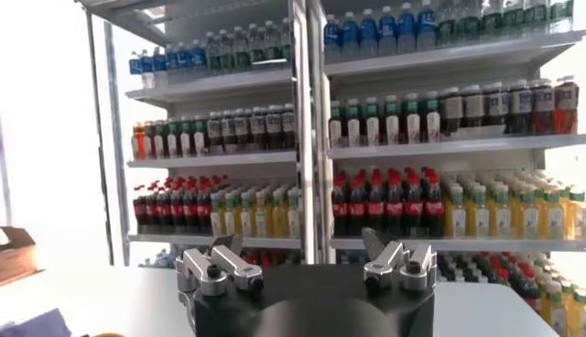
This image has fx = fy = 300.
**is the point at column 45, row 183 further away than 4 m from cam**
no

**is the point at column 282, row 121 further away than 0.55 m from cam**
yes

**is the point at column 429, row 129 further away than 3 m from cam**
no

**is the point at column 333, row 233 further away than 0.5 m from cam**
yes

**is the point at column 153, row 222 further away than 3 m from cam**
no

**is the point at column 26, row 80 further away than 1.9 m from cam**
yes

